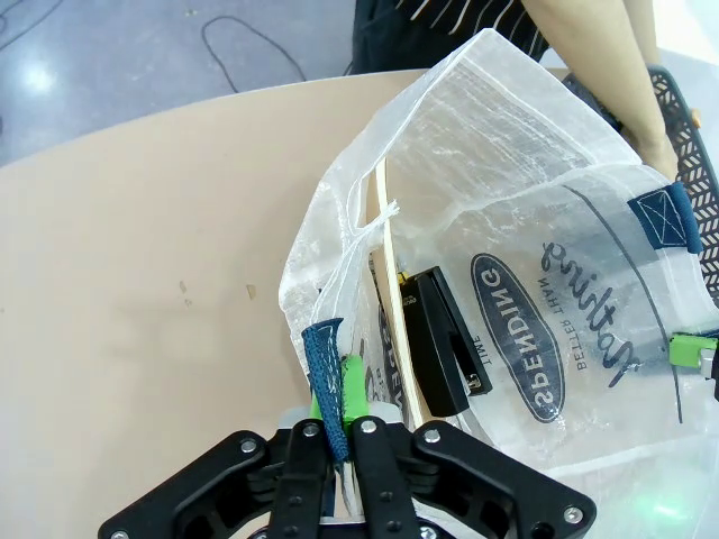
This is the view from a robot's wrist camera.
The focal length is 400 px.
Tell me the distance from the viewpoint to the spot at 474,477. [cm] About 9.1 centimeters.
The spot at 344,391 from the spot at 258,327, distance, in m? It's about 0.220 meters.
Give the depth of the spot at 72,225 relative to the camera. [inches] It's 11.7 inches away.
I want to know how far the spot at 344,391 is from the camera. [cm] It's about 12.8 centimeters away.
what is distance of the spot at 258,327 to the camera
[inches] The depth is 13.1 inches.
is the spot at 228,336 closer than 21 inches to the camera yep
